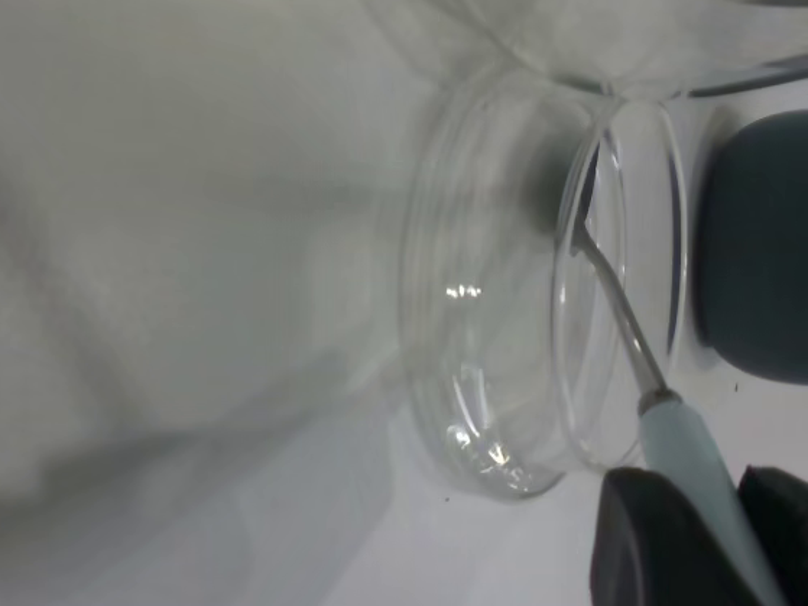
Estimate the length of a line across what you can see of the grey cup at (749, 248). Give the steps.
Physical size ≈ 8.8 cm
Edges: (749, 125), (749, 372)
Apparent size = 372 - 125 = 247 px
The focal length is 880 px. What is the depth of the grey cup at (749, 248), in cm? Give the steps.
Distance from the camera = focal length × physical size / apparent size = 880 × 8.8 / 247 = 31.4 cm
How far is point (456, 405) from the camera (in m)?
0.180
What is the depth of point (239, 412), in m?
0.130
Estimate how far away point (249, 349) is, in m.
0.130
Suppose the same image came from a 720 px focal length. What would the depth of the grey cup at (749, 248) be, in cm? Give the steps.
Distance from the camera = focal length × physical size / apparent size = 720 × 8.8 / 247 = 25.7 cm
